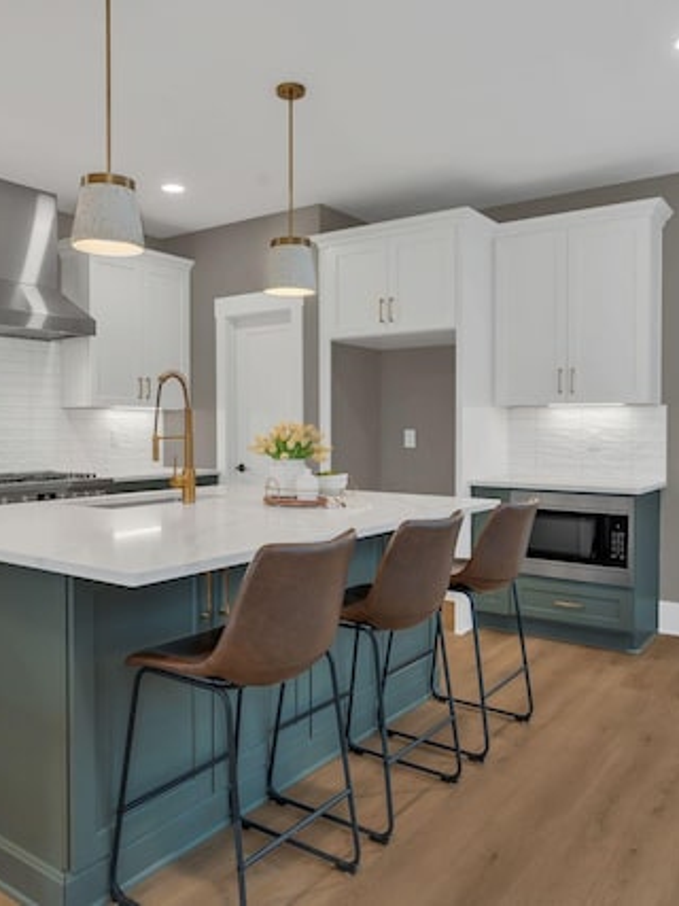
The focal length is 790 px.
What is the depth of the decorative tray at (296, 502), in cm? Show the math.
Endpoints: (263, 501), (329, 502)
Real size ≈ 26.2 cm
Apparent size = sqrt((329 - 263)^2 + (502 - 501)^2) = 66 px
Depth = focal length * real size / apparent size = 790 * 26.2 / 66 = 313.6 cm
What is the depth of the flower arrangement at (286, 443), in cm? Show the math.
Endpoints: (251, 447), (329, 447)
Real size ≈ 30.5 cm
Apparent size = 329 - 251 = 78 px
Depth = focal length * real size / apparent size = 790 * 30.5 / 78 = 308.9 cm
